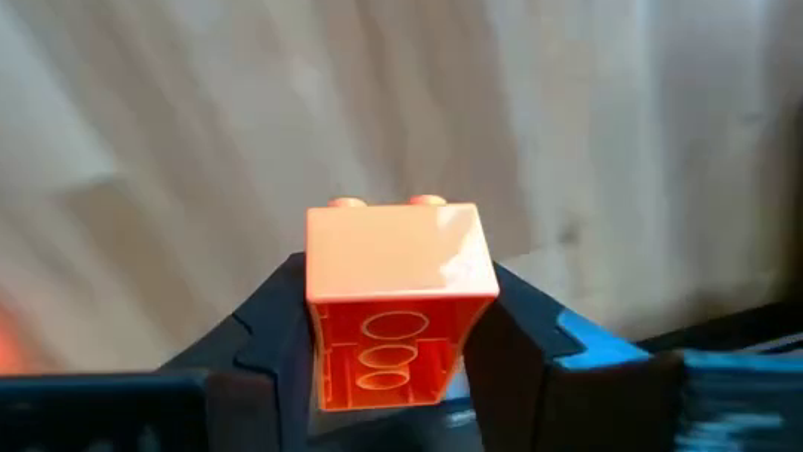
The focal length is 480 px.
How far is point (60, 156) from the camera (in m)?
0.20
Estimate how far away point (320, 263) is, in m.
0.08
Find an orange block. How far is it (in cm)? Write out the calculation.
Location: (402, 277)
Opposite edges: (308, 304), (491, 301)
Size in the image = sqrt((491 - 308)^2 + (304 - 301)^2) = 183 px
Physical size ≈ 3.0 cm
Depth = focal length * physical size / size in the image = 480 * 3.0 / 183 = 7.9 cm
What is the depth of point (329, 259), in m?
0.08
